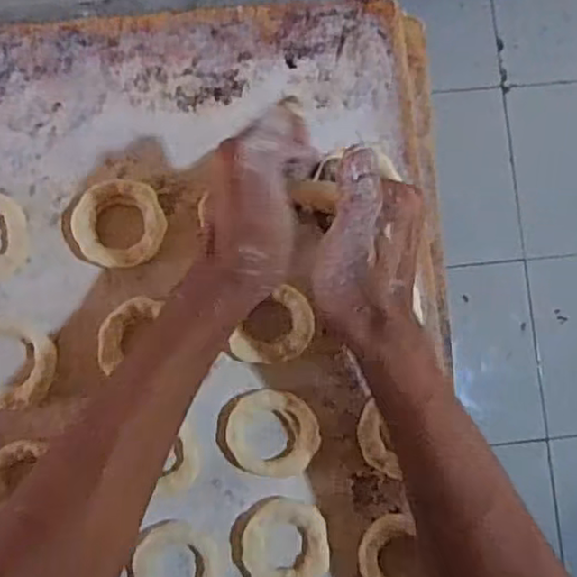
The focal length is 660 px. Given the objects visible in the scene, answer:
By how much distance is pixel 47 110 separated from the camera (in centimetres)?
47.4

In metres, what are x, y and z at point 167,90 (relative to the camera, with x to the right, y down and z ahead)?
(-0.088, -0.142, 0.480)

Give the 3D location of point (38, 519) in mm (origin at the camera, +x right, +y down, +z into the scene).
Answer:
(-130, 121, 335)

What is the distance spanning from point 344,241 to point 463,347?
1164mm

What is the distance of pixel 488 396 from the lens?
4.696 feet

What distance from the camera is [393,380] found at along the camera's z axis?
0.372 meters

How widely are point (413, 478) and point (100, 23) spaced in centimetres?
38.3

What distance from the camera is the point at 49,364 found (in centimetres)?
44.7

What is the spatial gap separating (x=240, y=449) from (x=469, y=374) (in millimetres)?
1077

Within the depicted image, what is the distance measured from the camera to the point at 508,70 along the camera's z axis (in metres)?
1.498

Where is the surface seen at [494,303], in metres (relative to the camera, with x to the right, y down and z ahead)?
(0.446, 0.035, 1.428)

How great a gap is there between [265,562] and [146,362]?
17.4cm

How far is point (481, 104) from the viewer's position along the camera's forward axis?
155.7 cm

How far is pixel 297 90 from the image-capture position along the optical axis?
0.485m

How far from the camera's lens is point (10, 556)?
32.5 cm

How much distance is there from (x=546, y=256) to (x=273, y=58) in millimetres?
1147

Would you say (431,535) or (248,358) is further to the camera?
(248,358)

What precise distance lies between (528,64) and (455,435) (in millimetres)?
1357

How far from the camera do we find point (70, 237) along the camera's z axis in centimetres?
46.1
